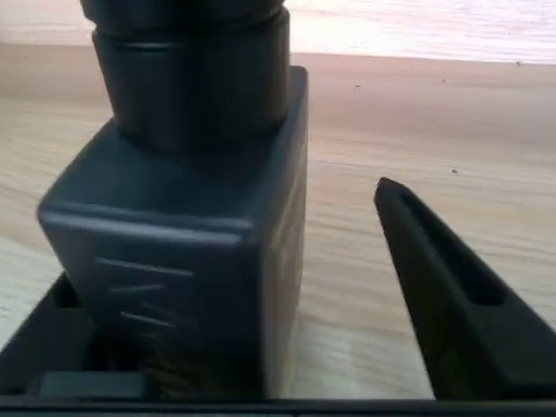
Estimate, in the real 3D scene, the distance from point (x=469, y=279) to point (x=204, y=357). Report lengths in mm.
61mm

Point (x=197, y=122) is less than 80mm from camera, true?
Yes

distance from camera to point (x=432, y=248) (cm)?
9.8cm

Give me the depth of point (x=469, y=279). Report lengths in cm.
9.0cm

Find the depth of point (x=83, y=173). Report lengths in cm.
6.2cm

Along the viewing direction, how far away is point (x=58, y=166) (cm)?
24.2cm

